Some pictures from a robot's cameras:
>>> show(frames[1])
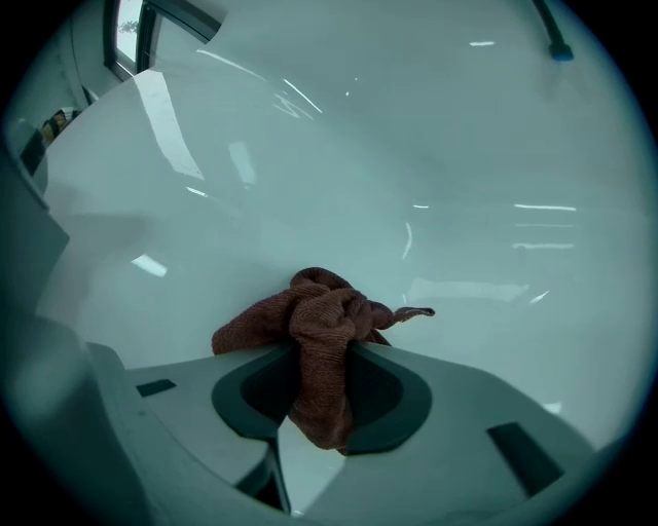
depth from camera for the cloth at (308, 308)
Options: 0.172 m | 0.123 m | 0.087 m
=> 0.087 m
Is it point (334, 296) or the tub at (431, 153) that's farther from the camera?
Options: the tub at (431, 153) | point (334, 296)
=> the tub at (431, 153)
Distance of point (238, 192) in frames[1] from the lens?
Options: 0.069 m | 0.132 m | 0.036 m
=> 0.132 m
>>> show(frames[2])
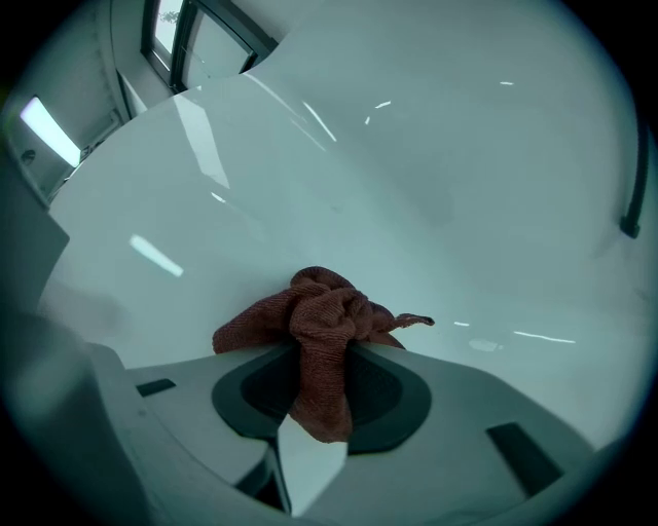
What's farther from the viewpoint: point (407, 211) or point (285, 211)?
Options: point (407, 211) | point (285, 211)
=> point (407, 211)
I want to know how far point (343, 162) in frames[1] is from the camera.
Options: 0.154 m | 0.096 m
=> 0.154 m
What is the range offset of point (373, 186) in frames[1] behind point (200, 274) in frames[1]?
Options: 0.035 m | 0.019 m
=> 0.035 m
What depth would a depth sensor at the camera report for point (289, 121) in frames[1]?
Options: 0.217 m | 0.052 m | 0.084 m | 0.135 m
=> 0.135 m
